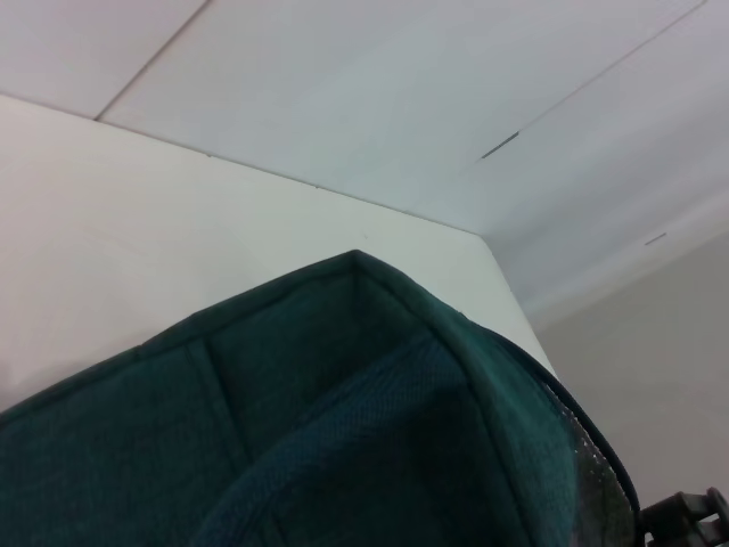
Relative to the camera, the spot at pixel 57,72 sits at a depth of 388 mm.
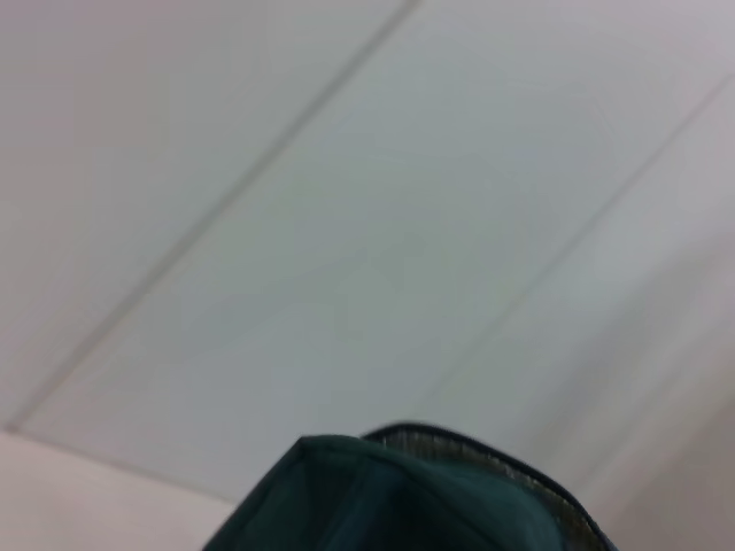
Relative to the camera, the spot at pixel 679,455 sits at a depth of 1702 mm.
